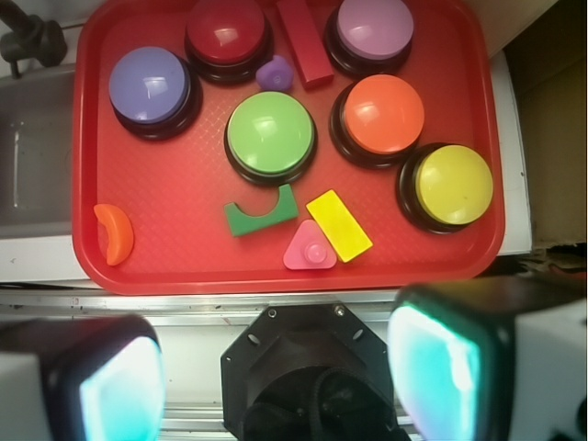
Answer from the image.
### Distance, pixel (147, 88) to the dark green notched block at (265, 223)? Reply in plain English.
Measured point to point, pixel (147, 88) and the dark green notched block at (265, 223) are 6.2 inches apart.

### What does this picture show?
A red tray holds six round, colourful push buttons with dark bases and several small coloured pieces, with parts of a gripper visible at the bottom.

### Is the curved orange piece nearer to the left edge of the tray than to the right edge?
Yes, it lies close to the left edge.

